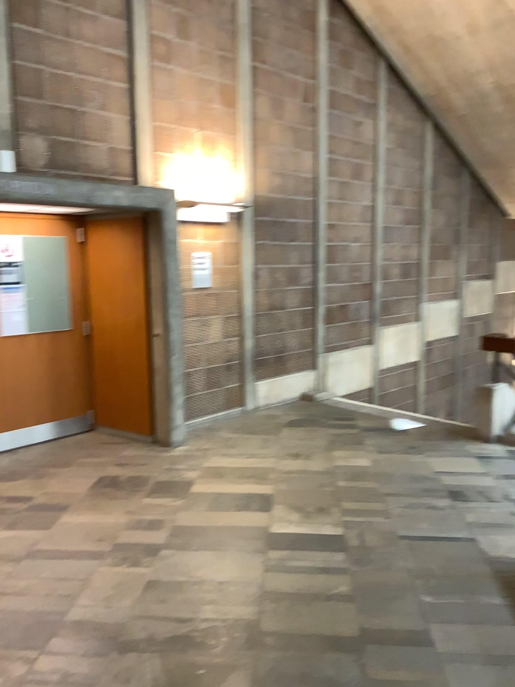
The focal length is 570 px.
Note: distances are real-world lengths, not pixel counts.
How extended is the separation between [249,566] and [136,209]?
294 cm

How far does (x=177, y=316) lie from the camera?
495 cm

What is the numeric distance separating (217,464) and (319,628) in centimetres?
211

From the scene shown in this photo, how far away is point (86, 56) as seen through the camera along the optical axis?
4.48 m

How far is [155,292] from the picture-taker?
493cm

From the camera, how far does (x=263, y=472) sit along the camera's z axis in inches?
172

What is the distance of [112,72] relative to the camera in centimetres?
466

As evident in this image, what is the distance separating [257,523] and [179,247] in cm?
249

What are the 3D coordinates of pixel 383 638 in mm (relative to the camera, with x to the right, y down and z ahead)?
(548, 1304, 2453)

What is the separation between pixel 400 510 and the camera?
3684mm

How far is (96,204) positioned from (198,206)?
99 cm

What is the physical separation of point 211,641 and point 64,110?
151 inches

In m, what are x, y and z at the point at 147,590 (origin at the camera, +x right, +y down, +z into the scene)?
(-0.54, 1.26, 2.83)

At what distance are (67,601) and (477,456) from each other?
3.33 m

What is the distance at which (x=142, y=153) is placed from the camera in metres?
4.91

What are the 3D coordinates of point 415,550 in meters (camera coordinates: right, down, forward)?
(0.89, 1.20, 3.18)

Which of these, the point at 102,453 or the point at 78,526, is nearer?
the point at 78,526

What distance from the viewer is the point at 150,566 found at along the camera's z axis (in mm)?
3049

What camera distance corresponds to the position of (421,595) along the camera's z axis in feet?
9.05

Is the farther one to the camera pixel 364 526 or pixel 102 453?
pixel 102 453
